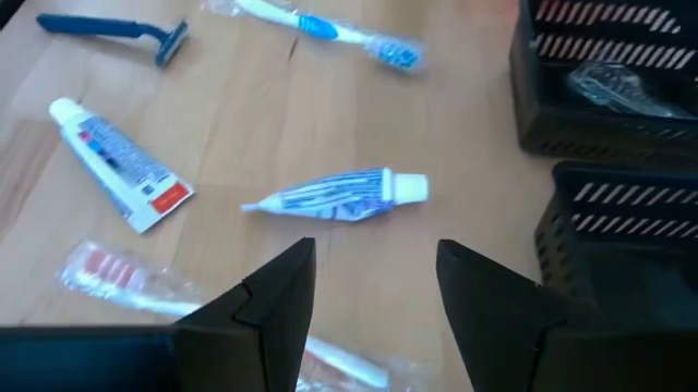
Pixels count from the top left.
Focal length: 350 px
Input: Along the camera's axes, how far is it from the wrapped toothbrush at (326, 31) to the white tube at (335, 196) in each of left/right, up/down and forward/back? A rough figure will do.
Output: 1 cm right / 12 cm down / 8 cm back.
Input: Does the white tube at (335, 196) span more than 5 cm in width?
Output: No.
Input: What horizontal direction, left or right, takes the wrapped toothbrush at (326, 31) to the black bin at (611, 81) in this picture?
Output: Right.
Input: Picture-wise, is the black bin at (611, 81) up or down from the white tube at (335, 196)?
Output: Up.
